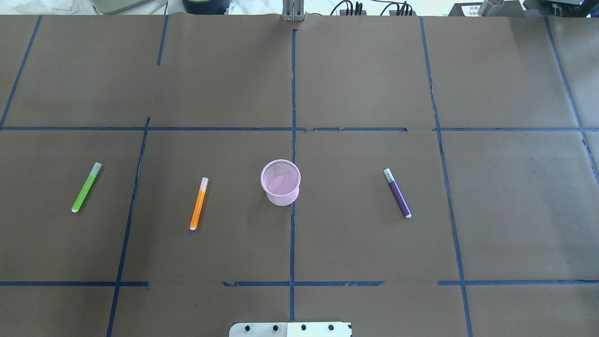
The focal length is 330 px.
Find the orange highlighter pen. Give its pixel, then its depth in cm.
(196, 212), 80.5 cm
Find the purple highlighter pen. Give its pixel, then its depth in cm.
(397, 193), 82.6 cm
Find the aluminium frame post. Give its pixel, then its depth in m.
(293, 10), 0.996 m
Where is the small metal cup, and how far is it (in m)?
(488, 8), 1.075 m
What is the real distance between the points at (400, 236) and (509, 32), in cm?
75.6
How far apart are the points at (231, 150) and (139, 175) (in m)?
0.246
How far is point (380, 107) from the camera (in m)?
0.928
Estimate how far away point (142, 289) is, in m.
0.749
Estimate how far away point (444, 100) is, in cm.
93.3
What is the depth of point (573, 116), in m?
0.921
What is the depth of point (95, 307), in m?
0.734
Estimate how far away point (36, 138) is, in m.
0.882
